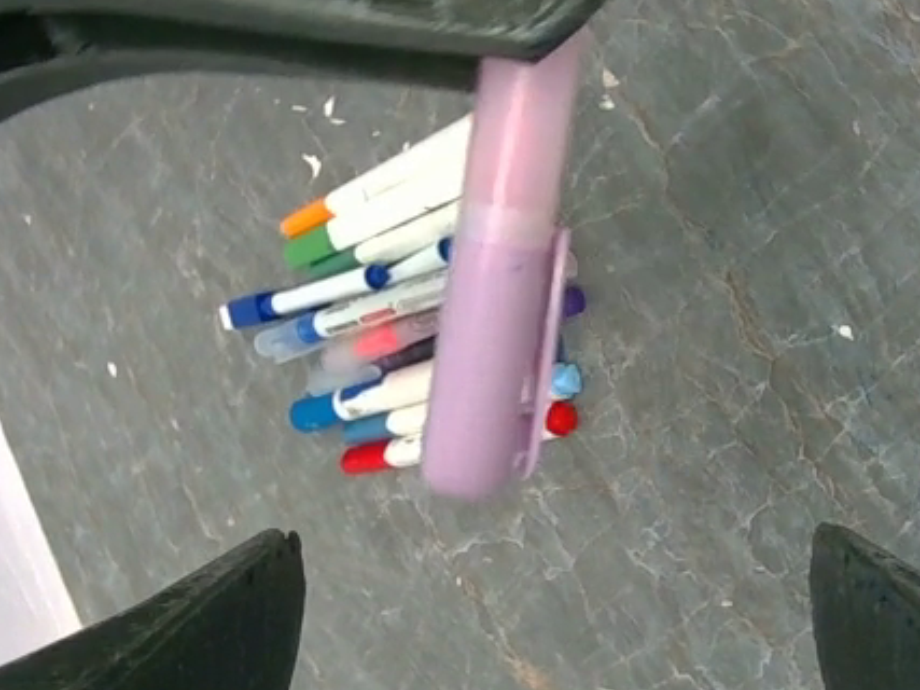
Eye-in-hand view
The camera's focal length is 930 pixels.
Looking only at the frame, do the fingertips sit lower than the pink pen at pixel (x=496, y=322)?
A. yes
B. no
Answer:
A
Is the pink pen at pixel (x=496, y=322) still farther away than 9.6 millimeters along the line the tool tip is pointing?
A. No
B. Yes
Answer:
B
